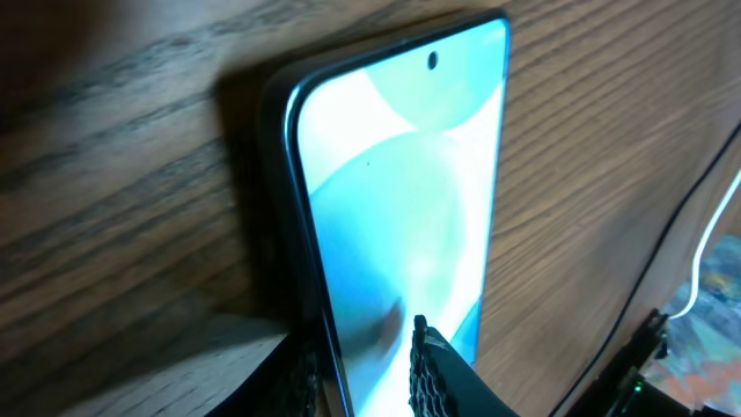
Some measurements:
the phone at pixel (379, 122) up/down from approach axis (gripper frame) = Up 55 mm
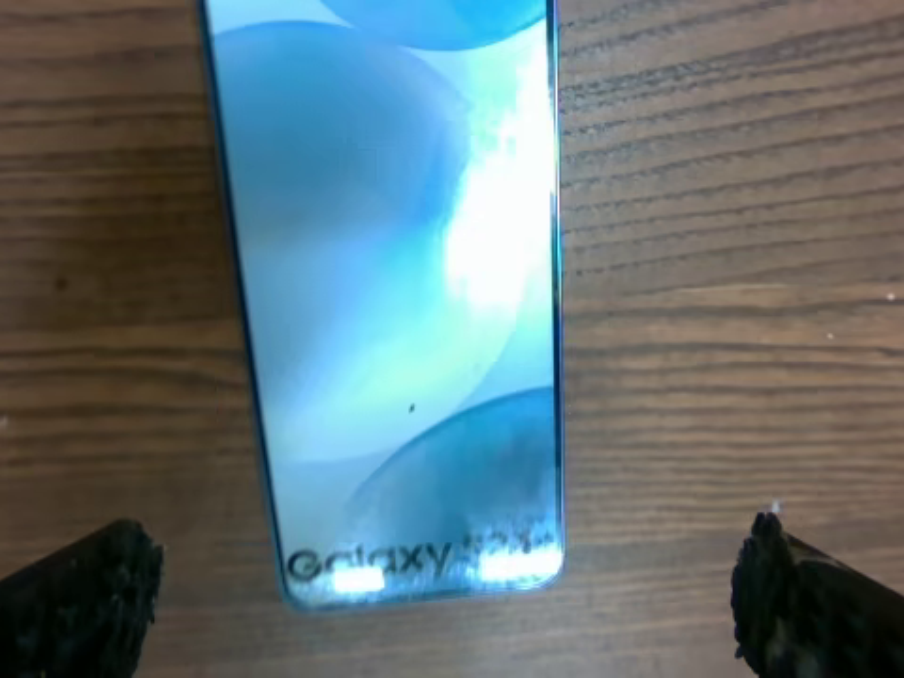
the phone at pixel (387, 95) up/down from approach axis (gripper frame) = Up 62 mm
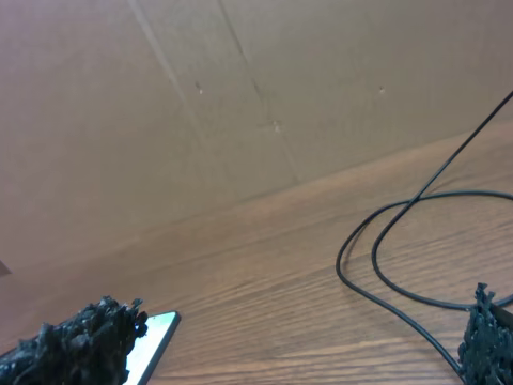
the phone at pixel (145, 354) up/down from approach axis (gripper frame) = Down 258 mm
